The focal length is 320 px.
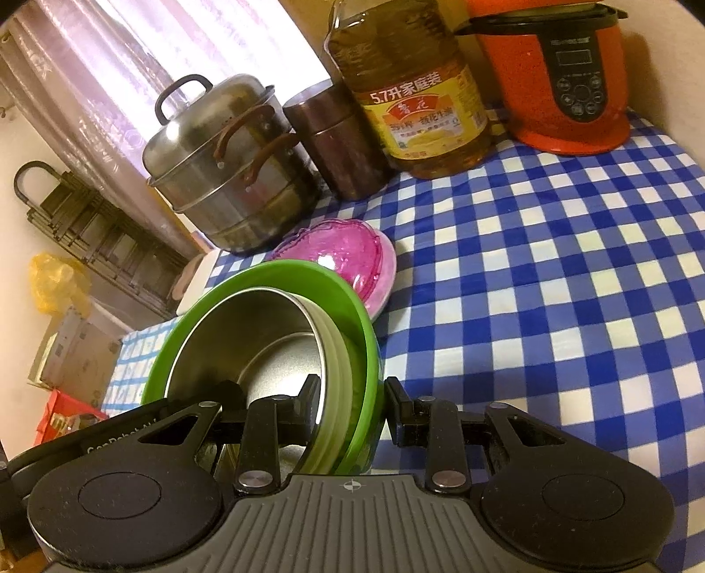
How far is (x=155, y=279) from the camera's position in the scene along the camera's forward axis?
1996 mm

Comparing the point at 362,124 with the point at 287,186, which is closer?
the point at 362,124

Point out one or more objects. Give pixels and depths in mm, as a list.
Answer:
- green bowl (349, 294): 134 mm
- steel bowl (247, 335): 173 mm

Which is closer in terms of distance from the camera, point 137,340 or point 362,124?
point 362,124

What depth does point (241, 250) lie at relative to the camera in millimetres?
575

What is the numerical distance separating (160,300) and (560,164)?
2252 mm

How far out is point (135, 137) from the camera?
1.344 meters

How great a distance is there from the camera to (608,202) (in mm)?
279

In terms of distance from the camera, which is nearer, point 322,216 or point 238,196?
point 238,196

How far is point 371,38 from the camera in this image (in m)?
0.292

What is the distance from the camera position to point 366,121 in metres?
0.452

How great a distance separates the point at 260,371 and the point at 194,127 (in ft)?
1.393

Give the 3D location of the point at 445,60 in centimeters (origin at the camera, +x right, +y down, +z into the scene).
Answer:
(11.5, -29.9, 31.1)

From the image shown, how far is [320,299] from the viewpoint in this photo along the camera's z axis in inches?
6.16

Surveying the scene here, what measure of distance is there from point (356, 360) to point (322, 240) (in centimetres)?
33.0

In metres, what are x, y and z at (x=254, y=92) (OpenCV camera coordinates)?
(-0.155, -0.337, 0.430)

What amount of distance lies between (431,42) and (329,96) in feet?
0.562

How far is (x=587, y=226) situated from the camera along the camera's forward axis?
0.923ft
